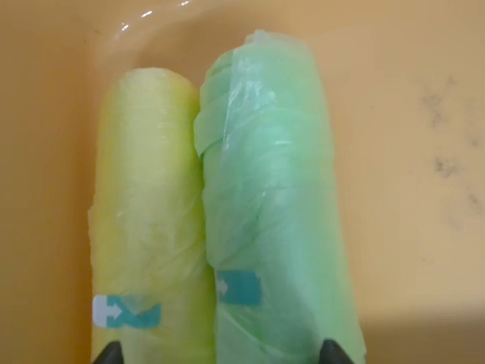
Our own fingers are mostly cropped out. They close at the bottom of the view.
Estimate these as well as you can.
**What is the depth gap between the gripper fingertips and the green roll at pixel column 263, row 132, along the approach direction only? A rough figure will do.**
1in.

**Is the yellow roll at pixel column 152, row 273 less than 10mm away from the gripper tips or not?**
Nope.

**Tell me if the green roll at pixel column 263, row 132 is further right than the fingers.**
Yep.

